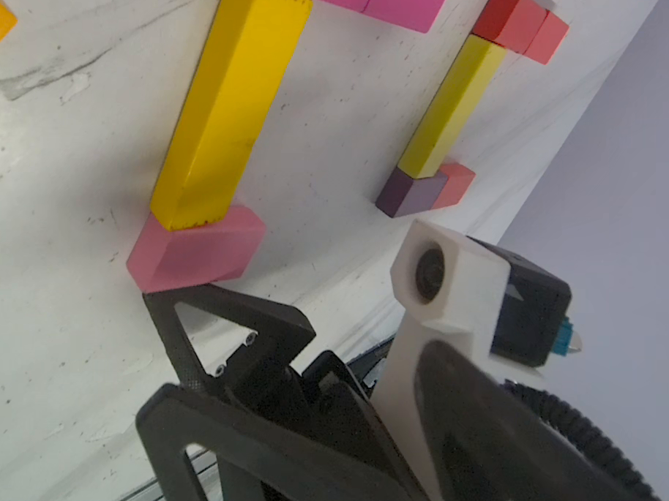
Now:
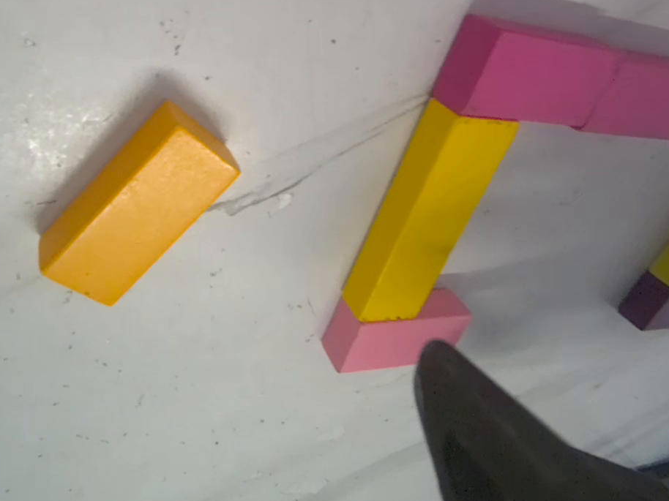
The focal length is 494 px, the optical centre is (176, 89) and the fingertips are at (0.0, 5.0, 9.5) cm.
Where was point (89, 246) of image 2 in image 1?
out of view
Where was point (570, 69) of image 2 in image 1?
out of view
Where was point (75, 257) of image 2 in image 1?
out of view
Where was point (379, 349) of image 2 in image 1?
[186, 260]
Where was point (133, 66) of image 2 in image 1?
out of view
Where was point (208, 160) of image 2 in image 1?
out of view
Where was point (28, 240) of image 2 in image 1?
out of view
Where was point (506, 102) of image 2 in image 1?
out of view
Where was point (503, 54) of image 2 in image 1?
out of view
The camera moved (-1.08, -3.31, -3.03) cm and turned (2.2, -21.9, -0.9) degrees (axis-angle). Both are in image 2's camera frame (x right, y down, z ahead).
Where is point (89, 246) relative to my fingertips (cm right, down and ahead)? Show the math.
Same point in image 1: out of view, so can't triangulate
Depth by eye ≈ 14.3 cm
Right of the camera ≈ -2.5 cm
Down from the camera ≈ 4.3 cm
From the fingertips = (right, down, depth) - fingertips = (-2.5, 4.3, 14.3) - (0.0, 5.0, 9.5) = (-2.5, -0.7, 4.8) cm
Between the fingers? no
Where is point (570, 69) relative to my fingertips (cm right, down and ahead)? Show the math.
Same point in image 1: out of view, so can't triangulate
Depth by eye ≈ 16.3 cm
Right of the camera = (x - centre x) * depth / focal length = (570 - 176) * 16.3 / 494 = 13.0 cm
Down from the camera = (y - centre y) * depth / focal length = (69 - 89) * 16.3 / 494 = -0.7 cm
From the fingertips = (right, down, depth) - fingertips = (13.0, -0.7, 16.3) - (0.0, 5.0, 9.5) = (13.0, -5.7, 6.8) cm
Between the fingers? no
